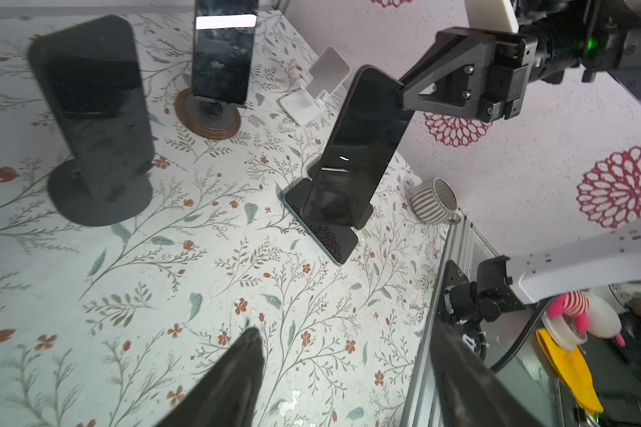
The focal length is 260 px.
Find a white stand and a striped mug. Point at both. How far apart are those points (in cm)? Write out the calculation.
White stand: at (301, 103), depth ≈ 55.5 cm
Striped mug: at (434, 197), depth ≈ 59.1 cm
Gap across the image ≈ 34.7 cm
Depth gap = 59.1 − 55.5 = 3.6 cm
Straight-line distance = √(gap across the image² + depth gap²) = √(34.7² + 3.6²) = 34.9 cm
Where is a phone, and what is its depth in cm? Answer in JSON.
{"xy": [226, 3], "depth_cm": 32.5}
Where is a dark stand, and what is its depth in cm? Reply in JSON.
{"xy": [86, 210], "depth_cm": 27.4}
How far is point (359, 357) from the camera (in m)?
0.385
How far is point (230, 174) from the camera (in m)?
0.394
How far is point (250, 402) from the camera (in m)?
0.083
